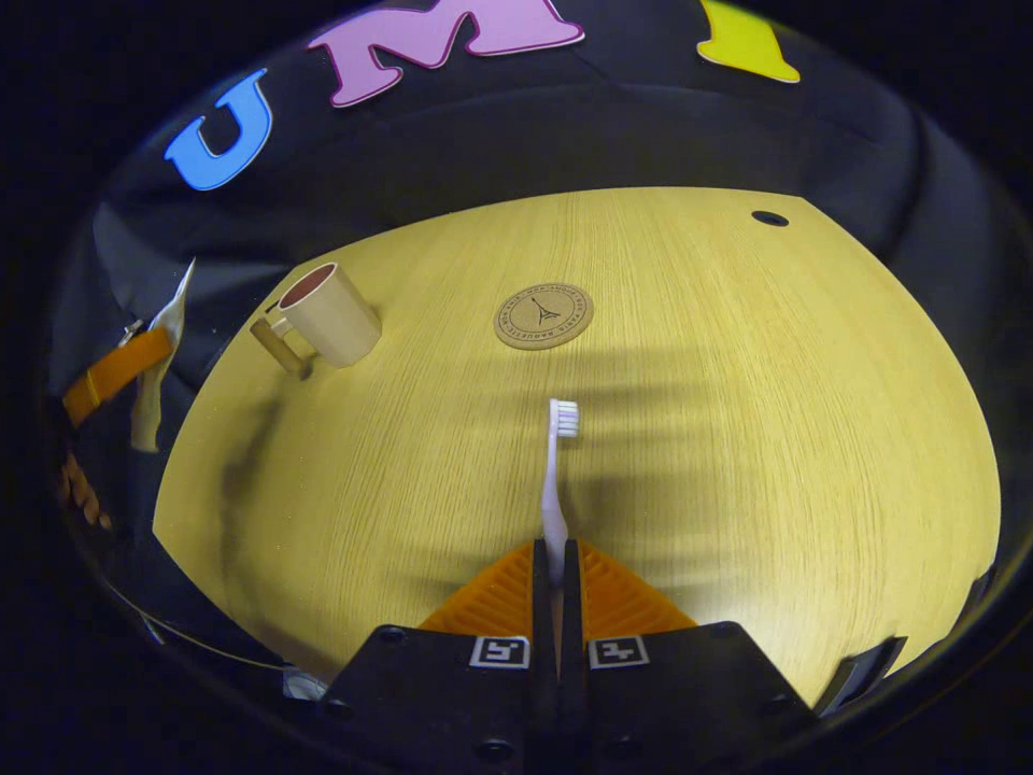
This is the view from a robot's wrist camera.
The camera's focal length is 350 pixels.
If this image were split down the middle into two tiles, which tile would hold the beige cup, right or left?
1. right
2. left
2.
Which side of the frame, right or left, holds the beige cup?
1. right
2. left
2.
